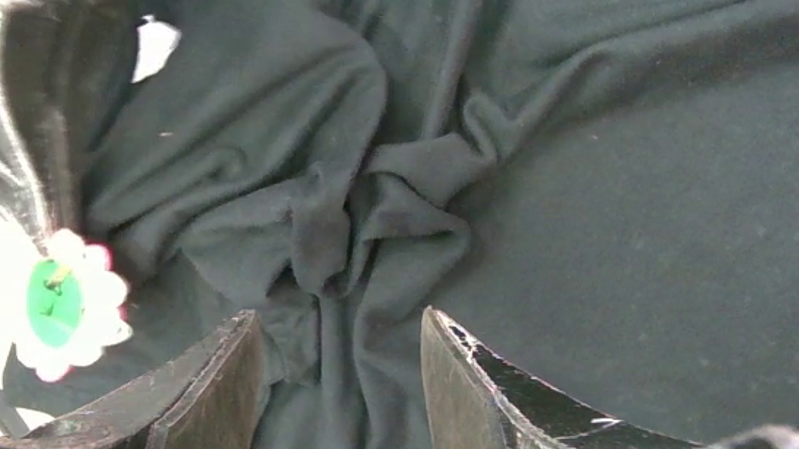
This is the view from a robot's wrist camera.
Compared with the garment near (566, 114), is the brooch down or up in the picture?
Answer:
Down.
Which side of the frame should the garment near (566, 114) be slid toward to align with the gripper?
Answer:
Left.
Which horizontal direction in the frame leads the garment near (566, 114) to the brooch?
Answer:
Left.
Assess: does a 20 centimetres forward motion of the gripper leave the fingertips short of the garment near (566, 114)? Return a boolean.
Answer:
False
